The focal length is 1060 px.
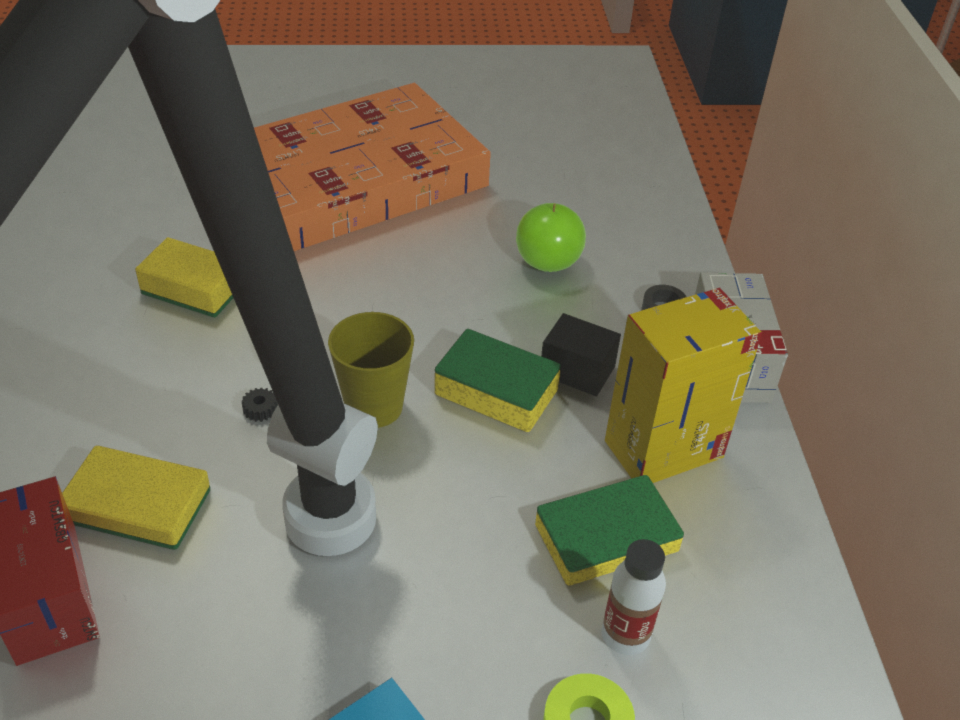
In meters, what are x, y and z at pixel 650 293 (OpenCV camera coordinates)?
(0.192, -0.075, 1.198)

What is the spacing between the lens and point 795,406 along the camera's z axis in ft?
5.357

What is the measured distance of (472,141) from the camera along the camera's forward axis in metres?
1.343

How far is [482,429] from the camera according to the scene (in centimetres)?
106.7

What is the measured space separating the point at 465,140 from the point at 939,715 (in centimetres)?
88.2

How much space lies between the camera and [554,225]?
3.926 feet

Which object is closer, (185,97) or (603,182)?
(185,97)

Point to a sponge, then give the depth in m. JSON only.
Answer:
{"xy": [136, 496], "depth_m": 0.957}

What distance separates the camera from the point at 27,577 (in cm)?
83.9

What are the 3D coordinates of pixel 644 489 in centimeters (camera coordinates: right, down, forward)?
(15.2, 12.0, 98.6)

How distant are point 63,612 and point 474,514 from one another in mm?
361

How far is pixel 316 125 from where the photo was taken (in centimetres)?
135.4

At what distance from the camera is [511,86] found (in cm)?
154.5

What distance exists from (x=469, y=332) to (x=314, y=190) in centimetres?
28.9

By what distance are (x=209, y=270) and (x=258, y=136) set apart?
24.5 cm

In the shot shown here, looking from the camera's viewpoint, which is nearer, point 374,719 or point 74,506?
point 374,719

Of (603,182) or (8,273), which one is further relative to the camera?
(603,182)

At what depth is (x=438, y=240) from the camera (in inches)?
50.46
